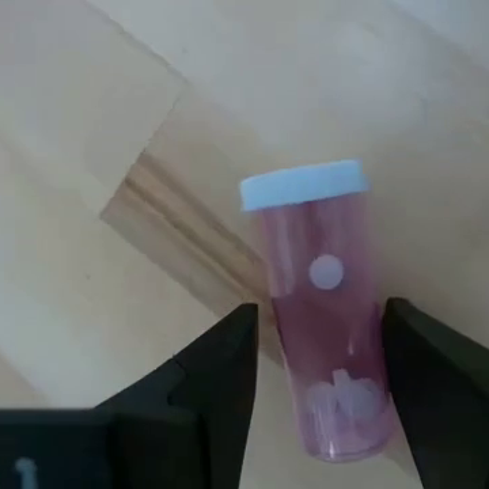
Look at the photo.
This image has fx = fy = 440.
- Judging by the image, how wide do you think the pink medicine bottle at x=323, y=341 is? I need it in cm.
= 2.4
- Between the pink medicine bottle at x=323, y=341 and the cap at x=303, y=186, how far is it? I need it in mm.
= 34
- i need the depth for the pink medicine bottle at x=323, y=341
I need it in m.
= 0.096
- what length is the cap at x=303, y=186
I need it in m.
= 0.026
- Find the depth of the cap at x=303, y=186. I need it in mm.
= 90
